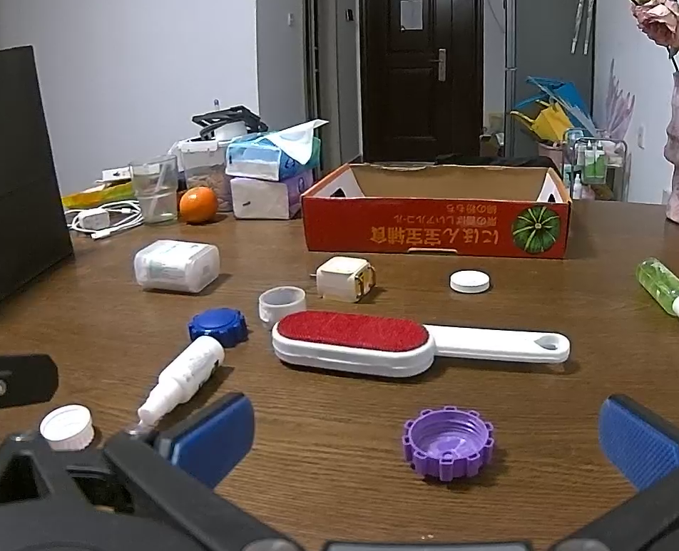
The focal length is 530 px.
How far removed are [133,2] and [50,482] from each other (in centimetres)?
363.8

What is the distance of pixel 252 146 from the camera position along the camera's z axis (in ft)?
2.611

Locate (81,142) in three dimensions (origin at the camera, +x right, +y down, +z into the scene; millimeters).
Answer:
(-1880, -929, 3412)

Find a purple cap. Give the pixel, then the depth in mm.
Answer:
(449, 443), 307 mm

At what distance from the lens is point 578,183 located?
211.3cm

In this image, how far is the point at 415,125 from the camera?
4.933 meters

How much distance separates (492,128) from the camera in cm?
463.5

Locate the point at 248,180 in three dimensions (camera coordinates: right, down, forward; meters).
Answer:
(-0.144, -0.146, 0.813)

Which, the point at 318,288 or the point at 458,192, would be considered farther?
the point at 458,192

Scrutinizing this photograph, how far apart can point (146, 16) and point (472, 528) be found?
350.4 cm

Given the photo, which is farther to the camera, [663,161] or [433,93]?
[433,93]

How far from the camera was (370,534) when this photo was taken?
10.14 inches

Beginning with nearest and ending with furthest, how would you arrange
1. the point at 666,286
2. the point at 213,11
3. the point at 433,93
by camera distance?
the point at 666,286 → the point at 213,11 → the point at 433,93

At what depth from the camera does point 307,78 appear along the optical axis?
12.566 ft

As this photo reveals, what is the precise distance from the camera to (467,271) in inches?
22.95

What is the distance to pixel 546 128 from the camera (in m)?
2.669

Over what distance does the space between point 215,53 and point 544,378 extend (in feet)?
10.068

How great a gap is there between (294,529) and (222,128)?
2.438ft
